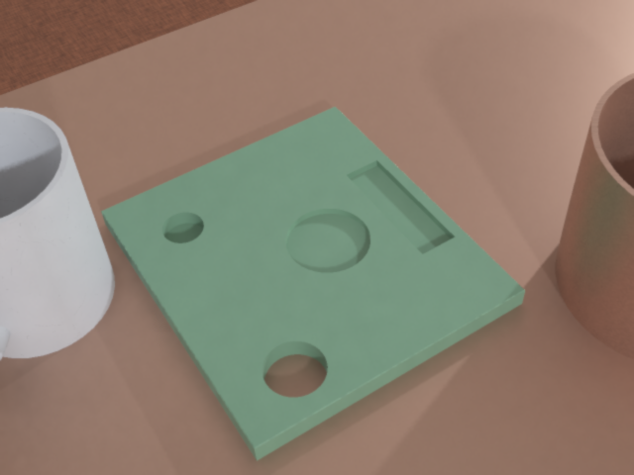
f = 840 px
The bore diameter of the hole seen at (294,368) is 1.2 inches.
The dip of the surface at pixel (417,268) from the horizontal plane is 0 deg.
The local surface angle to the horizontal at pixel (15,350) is 90 deg.
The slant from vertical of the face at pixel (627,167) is 1 deg.
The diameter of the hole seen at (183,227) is 0.9 inches.
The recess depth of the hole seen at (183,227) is 0.4 inches.
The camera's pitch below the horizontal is 49 deg.
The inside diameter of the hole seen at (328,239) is 1.8 inches.
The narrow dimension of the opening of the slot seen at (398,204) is 0.9 inches.
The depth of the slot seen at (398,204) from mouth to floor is 0.2 inches.
